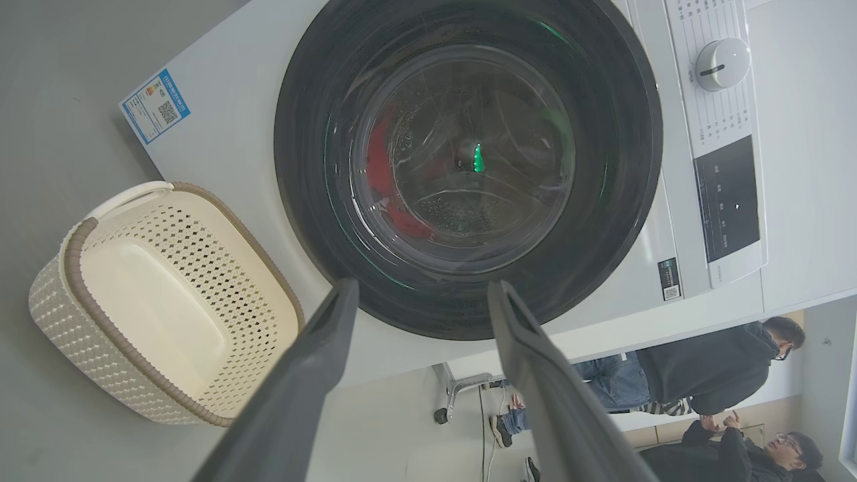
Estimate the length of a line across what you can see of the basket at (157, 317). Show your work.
Physical size ≈ 24.2 cm
Edge pixels: (104, 389), (234, 216)
Apparent size = sqrt((234 - 104)^2 + (389 - 216)^2) = 216 px
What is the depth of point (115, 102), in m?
0.482
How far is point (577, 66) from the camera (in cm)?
35.5
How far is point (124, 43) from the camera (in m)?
0.522
